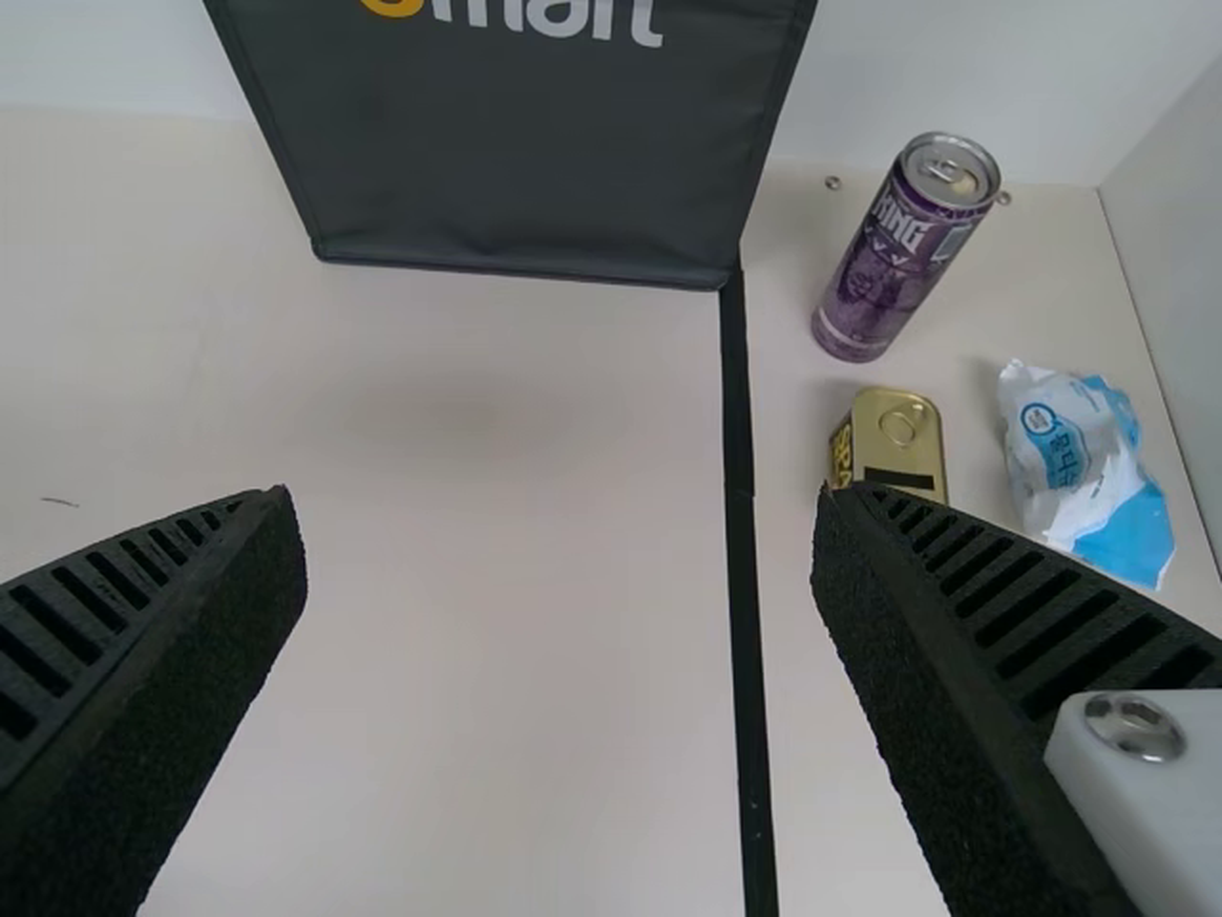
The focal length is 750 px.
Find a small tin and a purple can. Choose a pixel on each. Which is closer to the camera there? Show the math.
Small tin: pixel (888, 440), depth ≈ 44.8 cm
Purple can: pixel (940, 190), depth ≈ 39.2 cm
Compare the depths: 39.2 < 44.8
Answer: purple can
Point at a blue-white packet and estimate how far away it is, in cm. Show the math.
Location: (1083, 491)
Opposite edges: (1012, 493), (1136, 462)
Size in pixels = sqrt((1136 - 1012)^2 + (493 - 462)^2) = 128 px
Actual size ≈ 7.6 cm
Depth = focal length * actual size / size in pixels = 750 * 7.6 / 128 = 44.5 cm
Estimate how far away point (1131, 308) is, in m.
0.567
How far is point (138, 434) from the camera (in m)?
0.461
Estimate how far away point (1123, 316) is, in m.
0.562
